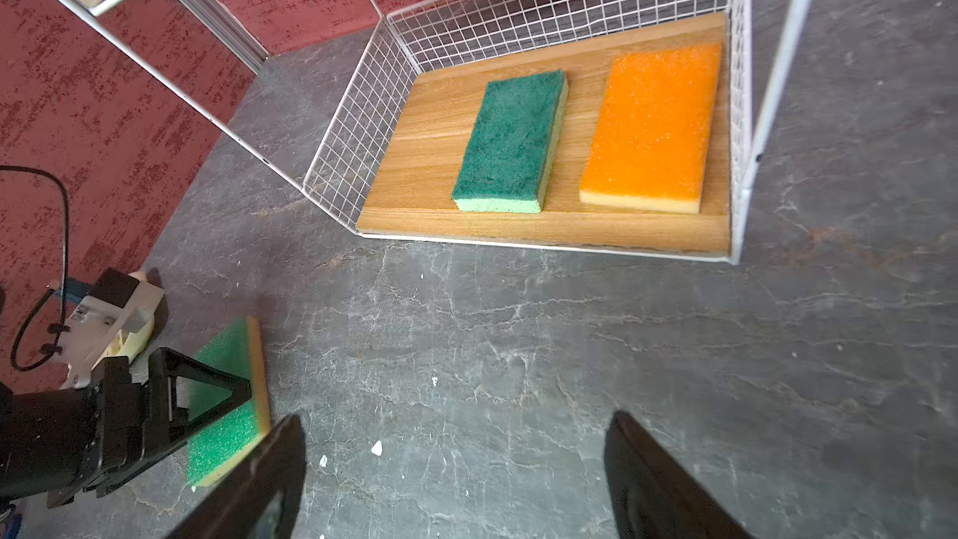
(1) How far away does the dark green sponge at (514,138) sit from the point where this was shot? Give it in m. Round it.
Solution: 0.30 metres
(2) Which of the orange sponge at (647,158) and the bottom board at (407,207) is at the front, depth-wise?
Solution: The orange sponge
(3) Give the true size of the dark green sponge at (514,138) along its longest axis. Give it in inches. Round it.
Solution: 5 inches
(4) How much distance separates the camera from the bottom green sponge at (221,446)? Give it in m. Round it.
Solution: 0.32 metres
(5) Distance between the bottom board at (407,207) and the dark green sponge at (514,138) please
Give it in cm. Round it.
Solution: 11 centimetres
